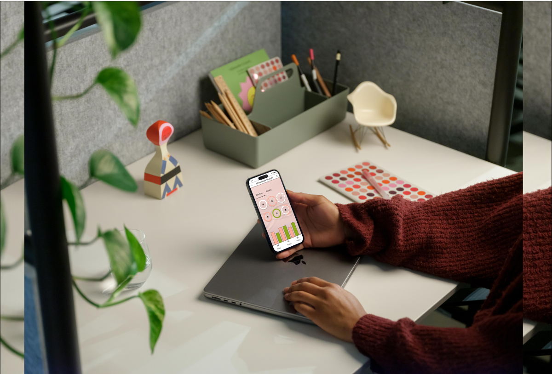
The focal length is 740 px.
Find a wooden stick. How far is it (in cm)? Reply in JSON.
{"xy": [235, 106], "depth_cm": 164.4}
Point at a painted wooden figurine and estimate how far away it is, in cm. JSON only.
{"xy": [161, 164], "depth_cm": 147.1}
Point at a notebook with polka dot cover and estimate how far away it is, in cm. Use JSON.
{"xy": [365, 189], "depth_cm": 151.9}
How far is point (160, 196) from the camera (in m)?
1.479
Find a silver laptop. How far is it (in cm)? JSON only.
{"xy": [273, 274], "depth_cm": 129.9}
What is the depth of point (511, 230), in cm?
128.8
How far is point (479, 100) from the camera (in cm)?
164.5
